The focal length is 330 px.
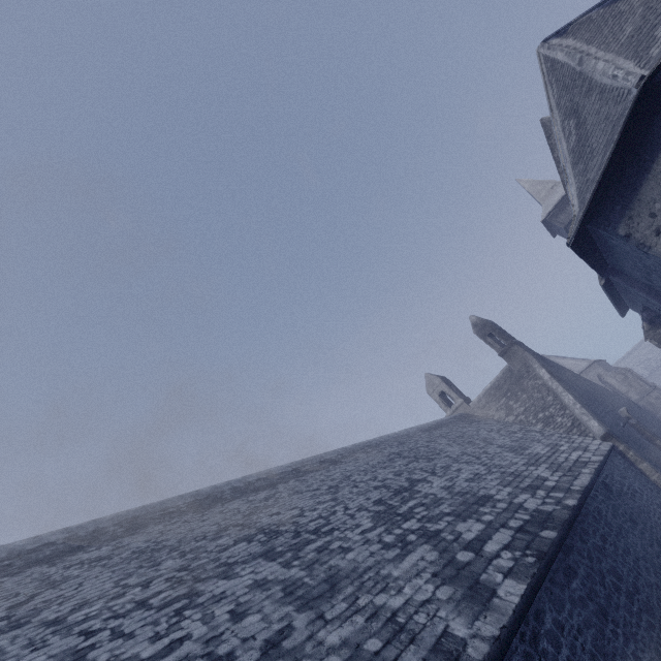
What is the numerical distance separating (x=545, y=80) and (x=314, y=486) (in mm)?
14203

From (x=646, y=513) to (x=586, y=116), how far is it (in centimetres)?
1127

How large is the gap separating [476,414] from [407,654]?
21.0m

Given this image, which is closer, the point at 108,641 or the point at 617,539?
the point at 108,641

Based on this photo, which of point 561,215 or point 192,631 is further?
point 561,215

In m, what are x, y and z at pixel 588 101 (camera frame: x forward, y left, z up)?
(7.89, -6.16, 5.46)

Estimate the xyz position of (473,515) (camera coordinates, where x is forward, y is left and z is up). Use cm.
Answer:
(751, -325, -421)

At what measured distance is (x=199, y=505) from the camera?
9.84 meters

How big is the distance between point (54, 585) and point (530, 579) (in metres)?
8.34

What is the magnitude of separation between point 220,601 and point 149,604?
3.84ft

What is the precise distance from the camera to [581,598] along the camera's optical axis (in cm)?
566

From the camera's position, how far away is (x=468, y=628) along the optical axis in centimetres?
428

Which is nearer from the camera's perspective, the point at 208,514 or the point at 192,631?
the point at 192,631

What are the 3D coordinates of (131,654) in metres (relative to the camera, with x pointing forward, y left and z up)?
(4.29, 2.58, -4.20)

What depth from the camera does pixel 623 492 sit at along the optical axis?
10.3 m

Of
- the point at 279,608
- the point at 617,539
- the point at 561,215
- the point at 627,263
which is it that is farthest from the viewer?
the point at 561,215

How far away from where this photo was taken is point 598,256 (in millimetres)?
11422

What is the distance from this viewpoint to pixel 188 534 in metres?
7.98

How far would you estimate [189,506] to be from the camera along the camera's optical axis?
31.9ft

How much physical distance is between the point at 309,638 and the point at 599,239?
1188 cm

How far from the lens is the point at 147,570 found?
6.40 m

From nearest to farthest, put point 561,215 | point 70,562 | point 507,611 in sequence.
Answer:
point 507,611 < point 70,562 < point 561,215

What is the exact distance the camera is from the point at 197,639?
14.6 ft
